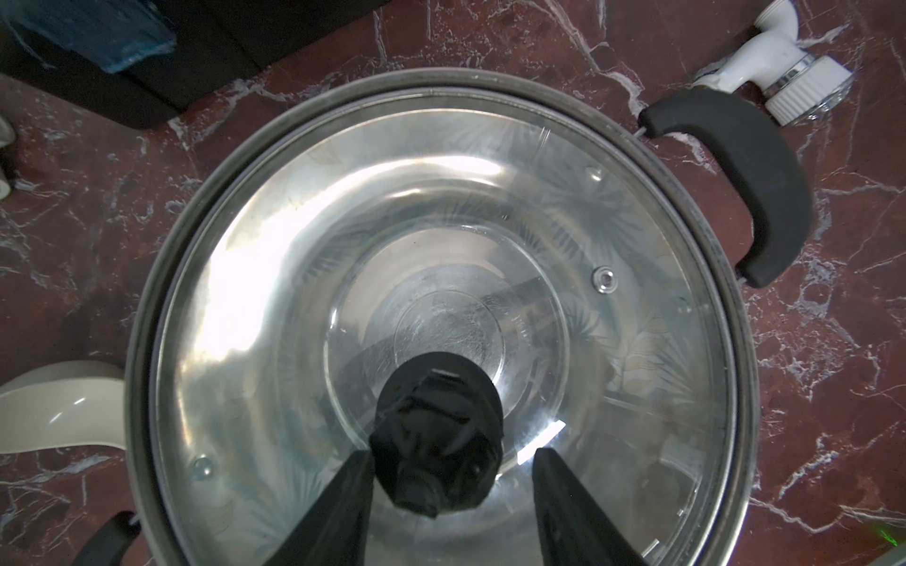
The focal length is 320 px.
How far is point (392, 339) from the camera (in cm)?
24.8
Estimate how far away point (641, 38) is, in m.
0.254
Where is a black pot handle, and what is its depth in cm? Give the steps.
Location: (712, 114)
Edge pixels: (685, 91), (794, 258)
Span in pixels = √((794 − 685)² + (258 − 91)²) = 199 px
Real span ≈ 7.9 cm
Distance from the camera = focal length × real span / span in pixels = 320 × 7.9 / 199 = 12.7 cm
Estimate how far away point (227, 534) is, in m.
0.150
